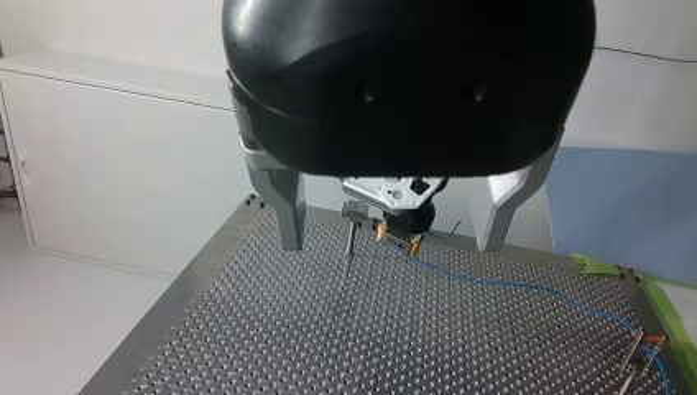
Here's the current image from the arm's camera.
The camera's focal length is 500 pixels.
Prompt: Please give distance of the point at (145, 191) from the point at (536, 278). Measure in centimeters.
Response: 128.2

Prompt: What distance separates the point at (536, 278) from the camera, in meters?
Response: 0.939

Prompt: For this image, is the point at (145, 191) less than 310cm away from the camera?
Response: Yep.

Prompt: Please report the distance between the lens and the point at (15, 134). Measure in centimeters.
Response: 166.3

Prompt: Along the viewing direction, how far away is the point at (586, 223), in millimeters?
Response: 1199

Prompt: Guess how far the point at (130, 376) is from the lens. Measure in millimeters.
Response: 618

